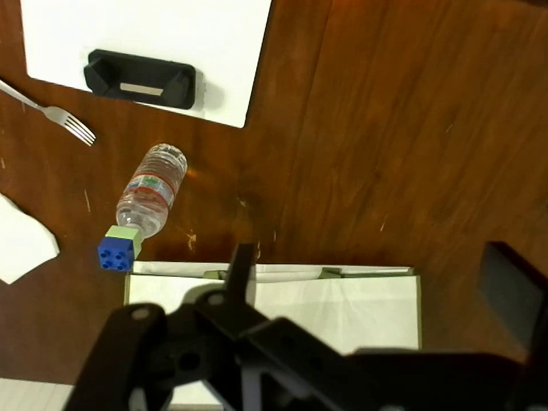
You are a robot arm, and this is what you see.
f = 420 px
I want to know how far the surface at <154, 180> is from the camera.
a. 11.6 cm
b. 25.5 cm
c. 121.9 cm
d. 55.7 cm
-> d. 55.7 cm
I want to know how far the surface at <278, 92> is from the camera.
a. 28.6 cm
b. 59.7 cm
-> b. 59.7 cm
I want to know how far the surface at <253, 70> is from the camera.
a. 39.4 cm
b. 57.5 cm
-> b. 57.5 cm
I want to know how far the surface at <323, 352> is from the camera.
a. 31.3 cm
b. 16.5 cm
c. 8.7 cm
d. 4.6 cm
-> c. 8.7 cm
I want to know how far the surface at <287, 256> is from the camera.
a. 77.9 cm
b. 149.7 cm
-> a. 77.9 cm
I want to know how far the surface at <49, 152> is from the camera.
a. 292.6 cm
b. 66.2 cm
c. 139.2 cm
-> b. 66.2 cm
